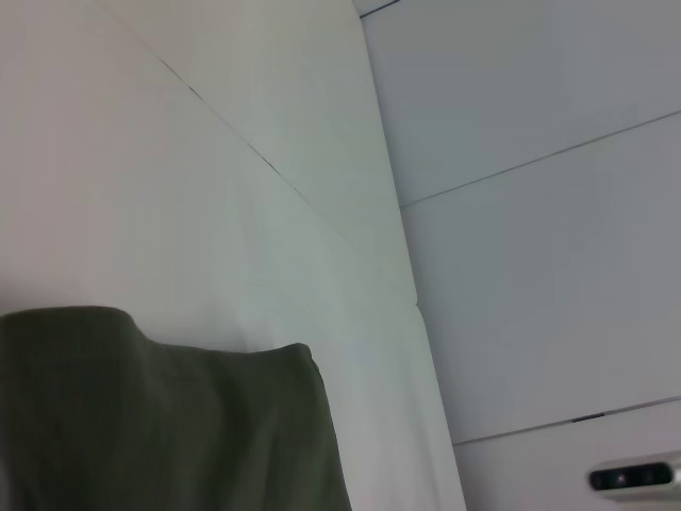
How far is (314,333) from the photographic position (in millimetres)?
534

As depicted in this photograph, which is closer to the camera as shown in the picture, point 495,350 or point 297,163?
point 297,163

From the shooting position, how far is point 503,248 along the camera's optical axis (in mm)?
957

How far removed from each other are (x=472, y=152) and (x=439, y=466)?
1.605 feet

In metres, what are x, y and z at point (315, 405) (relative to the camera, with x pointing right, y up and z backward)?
(-0.010, -0.083, -0.371)

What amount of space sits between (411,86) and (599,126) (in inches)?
12.28

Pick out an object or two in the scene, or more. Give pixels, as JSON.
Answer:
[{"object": "shirt", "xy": [161, 427]}]

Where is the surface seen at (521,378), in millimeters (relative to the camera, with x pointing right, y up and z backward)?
(258, -163, -893)

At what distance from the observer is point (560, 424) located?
857 millimetres

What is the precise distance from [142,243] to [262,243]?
5.99 inches

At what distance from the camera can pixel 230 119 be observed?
50.5cm

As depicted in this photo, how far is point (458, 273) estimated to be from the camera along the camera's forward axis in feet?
3.19

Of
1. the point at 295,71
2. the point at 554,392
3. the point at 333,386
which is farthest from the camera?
the point at 554,392

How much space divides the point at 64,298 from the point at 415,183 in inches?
32.21

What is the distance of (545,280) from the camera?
3.016 ft

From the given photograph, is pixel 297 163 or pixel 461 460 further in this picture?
pixel 461 460

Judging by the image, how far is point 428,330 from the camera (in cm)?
96.5

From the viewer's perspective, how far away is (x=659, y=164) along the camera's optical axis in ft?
2.96
